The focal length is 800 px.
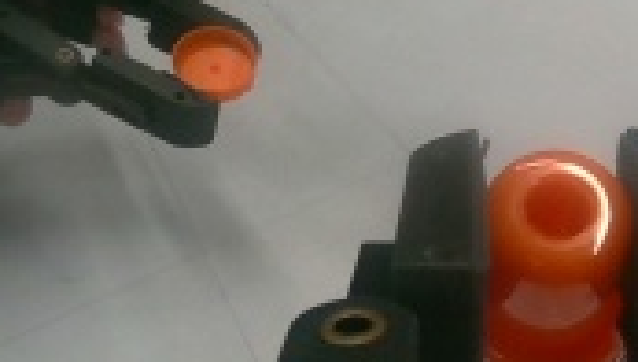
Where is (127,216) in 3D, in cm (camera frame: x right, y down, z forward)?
(-7.7, 1.4, 35.6)

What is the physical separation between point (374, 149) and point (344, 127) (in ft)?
0.082

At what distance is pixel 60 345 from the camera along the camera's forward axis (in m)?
0.305

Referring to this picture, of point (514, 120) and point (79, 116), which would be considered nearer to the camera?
point (514, 120)

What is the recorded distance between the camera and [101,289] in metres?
0.323

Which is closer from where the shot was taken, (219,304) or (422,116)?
(219,304)

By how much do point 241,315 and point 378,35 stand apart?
0.194 m

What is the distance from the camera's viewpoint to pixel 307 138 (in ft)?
1.209

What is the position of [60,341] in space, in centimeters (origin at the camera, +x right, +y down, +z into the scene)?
(-8.8, 5.6, 30.6)

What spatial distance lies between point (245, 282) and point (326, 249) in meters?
0.031

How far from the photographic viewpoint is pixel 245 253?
31.8 centimetres

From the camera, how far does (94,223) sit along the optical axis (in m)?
0.359

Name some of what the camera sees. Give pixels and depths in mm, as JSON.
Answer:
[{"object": "orange cap", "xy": [215, 60], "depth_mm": 269}, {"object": "orange stamp", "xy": [555, 256], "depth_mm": 79}]

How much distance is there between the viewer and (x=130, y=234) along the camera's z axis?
346 mm

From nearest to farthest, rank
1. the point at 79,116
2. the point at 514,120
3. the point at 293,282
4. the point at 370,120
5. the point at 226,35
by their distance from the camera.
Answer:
the point at 226,35
the point at 293,282
the point at 514,120
the point at 370,120
the point at 79,116

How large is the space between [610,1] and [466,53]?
8.5 cm

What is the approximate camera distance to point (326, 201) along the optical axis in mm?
330

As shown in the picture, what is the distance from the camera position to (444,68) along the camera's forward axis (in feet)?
1.271
